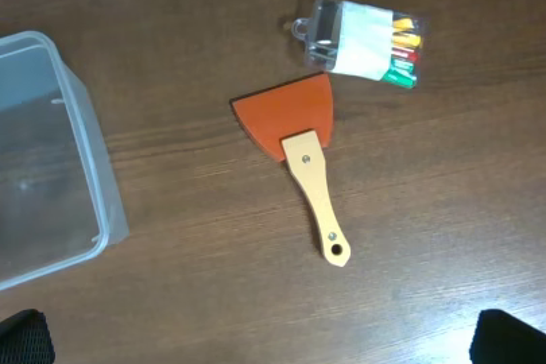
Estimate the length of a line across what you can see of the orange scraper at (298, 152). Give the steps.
Physical span ~ 17.9 cm
Opposite edges: (278, 86), (333, 264)
Span in the image = sqrt((333 - 278)**2 + (264 - 86)**2) = 186 px
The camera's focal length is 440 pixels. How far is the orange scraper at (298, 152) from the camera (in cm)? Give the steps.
Depth = focal length * physical span / span in the image = 440 * 17.9 / 186 = 42.3 cm
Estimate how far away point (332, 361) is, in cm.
40.8
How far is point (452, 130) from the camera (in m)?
0.43
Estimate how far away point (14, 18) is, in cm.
44.9
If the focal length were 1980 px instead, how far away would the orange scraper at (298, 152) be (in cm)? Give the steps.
Depth = focal length * physical span / span in the image = 1980 * 17.9 / 186 = 190.5 cm
